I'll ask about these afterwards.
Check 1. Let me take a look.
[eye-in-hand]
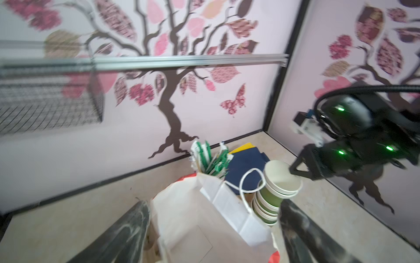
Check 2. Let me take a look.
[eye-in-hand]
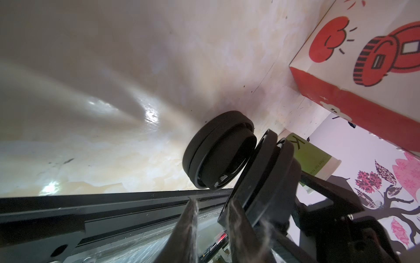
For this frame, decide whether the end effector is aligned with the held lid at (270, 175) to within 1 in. No
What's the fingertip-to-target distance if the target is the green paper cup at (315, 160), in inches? 10.9 in
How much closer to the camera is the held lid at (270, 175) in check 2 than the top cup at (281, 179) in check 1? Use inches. 11.2 in
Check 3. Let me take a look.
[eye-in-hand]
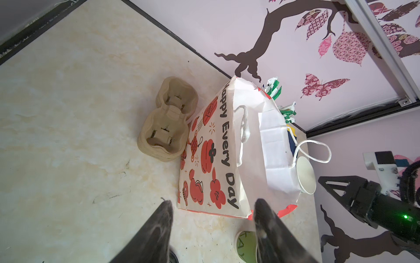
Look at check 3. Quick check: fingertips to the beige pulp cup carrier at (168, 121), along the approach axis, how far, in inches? 11.0 in
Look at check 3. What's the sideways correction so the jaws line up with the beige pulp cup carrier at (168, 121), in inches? Left by 4.2 in
